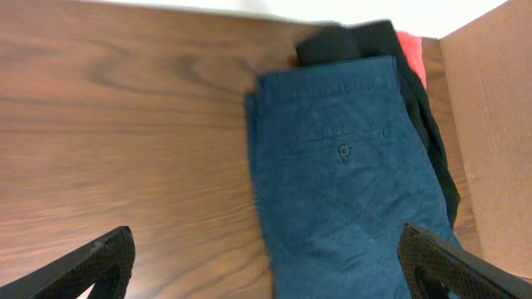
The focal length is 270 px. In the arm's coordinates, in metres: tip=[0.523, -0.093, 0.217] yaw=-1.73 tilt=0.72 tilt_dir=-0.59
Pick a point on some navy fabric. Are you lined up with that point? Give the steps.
Navy fabric: pixel (344, 177)
Where the gripper would land if it went straight down: (195, 218)
Gap right in the picture ≈ 0.180 m
Gap up in the picture ≈ 0.051 m
Picture right, in the arm's axes = (cos(yaw), sin(yaw)) = (cos(-1.73), sin(-1.73)) = (-0.159, -0.987)
Picture up, in the arm's axes = (-sin(yaw), cos(yaw)) = (0.987, -0.159)
Move = gap right · picture right + gap up · picture up = 0.180 · (-0.159, -0.987) + 0.051 · (0.987, -0.159) = (0.022, -0.186) m
Target = tip + move = (0.523, -0.093) + (0.022, -0.186) = (0.545, -0.279) m
Distance to move = √(0.022² + (-0.186)²) = 0.187 m
Lined up (within 0.02 m)? 0.187 ≥ 0.02, so no
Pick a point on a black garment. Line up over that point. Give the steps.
Black garment: pixel (366, 41)
Where the gripper would land if it went straight down: (195, 218)
Gap right in the picture ≈ 0.216 m
Gap up in the picture ≈ 0.243 m
Picture right, in the arm's axes = (cos(yaw), sin(yaw)) = (cos(-1.73), sin(-1.73)) = (-0.159, -0.987)
Picture up, in the arm's axes = (-sin(yaw), cos(yaw)) = (0.987, -0.159)
Move = gap right · picture right + gap up · picture up = 0.216 · (-0.159, -0.987) + 0.243 · (0.987, -0.159) = (0.205, -0.252) m
Target = tip + move = (0.523, -0.093) + (0.205, -0.252) = (0.728, -0.345) m
Distance to move = √(0.205² + (-0.252)²) = 0.325 m
Already lined up (within 0.02 m)? 0.325 ≥ 0.02, so no
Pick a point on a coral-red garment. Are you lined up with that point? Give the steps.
Coral-red garment: pixel (411, 41)
Where the gripper would land if it went straight down: (195, 218)
Gap right in the picture ≈ 0.306 m
Gap up in the picture ≈ 0.266 m
Picture right, in the arm's axes = (cos(yaw), sin(yaw)) = (cos(-1.73), sin(-1.73)) = (-0.159, -0.987)
Picture up, in the arm's axes = (-sin(yaw), cos(yaw)) = (0.987, -0.159)
Move = gap right · picture right + gap up · picture up = 0.306 · (-0.159, -0.987) + 0.266 · (0.987, -0.159) = (0.214, -0.344) m
Target = tip + move = (0.523, -0.093) + (0.214, -0.344) = (0.737, -0.437) m
Distance to move = √(0.214² + (-0.344)²) = 0.405 m
Lined up (within 0.02 m)? 0.405 ≥ 0.02, so no
